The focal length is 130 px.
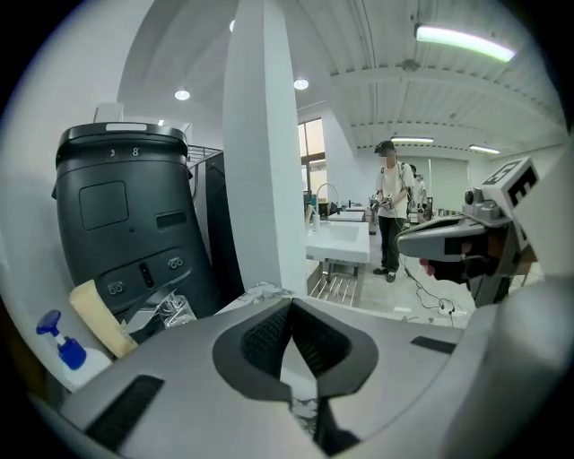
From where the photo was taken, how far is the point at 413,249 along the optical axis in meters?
0.13

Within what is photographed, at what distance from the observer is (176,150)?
1.276 ft

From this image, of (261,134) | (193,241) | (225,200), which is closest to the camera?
(261,134)

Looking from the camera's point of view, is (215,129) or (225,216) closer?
(225,216)

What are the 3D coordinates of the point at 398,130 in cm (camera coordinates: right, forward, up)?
(288.6, 247.6, 263.8)

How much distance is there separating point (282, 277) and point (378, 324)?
432mm

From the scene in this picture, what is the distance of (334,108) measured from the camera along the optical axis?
1859 millimetres

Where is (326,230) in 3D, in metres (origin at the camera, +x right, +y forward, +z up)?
(0.293, 1.015, -0.002)

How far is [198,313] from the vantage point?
469 millimetres

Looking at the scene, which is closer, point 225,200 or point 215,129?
point 225,200

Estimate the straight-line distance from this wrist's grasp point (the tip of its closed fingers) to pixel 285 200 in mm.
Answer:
368

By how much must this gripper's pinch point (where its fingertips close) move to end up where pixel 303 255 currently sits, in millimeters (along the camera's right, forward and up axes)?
(60, 493, -57)

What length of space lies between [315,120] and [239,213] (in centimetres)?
592.4

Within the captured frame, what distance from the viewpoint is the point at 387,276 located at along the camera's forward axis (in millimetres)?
1518

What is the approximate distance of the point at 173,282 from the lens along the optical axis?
15.64 inches

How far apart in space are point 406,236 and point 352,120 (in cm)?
385.0

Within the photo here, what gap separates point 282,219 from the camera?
1.426 ft

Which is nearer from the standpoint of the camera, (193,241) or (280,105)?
(280,105)

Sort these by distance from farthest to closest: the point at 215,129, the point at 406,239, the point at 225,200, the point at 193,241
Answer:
the point at 215,129 → the point at 225,200 → the point at 193,241 → the point at 406,239

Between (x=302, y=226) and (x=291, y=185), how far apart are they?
0.18 metres

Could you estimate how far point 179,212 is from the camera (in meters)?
0.44

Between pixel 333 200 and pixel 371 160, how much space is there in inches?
79.74

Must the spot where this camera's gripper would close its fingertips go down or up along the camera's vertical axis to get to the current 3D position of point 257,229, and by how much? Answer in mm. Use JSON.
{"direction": "up", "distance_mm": 59}

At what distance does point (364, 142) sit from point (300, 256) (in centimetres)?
495.7

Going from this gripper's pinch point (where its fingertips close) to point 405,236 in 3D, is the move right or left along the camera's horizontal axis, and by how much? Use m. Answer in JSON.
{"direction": "right", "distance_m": 0.136}

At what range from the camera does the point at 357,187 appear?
438.2 centimetres

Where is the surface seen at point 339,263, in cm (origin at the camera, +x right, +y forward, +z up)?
(23.7, 60.3, -15.2)
